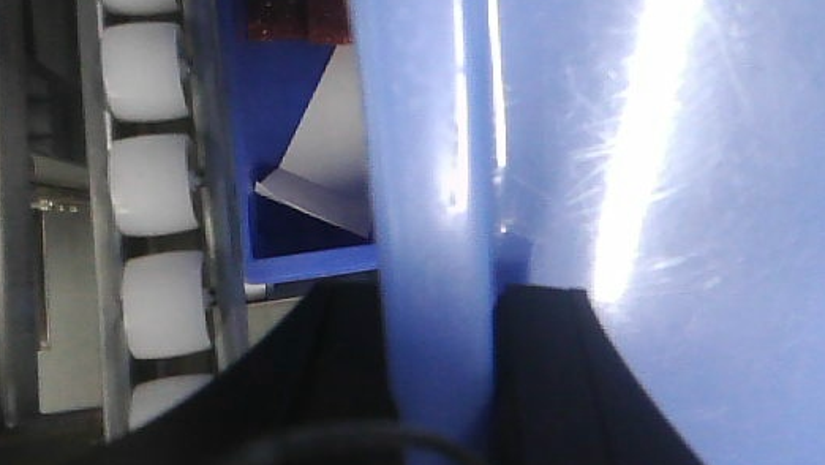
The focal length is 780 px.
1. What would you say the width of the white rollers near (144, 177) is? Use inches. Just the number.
1.0
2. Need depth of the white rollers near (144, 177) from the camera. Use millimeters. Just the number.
244
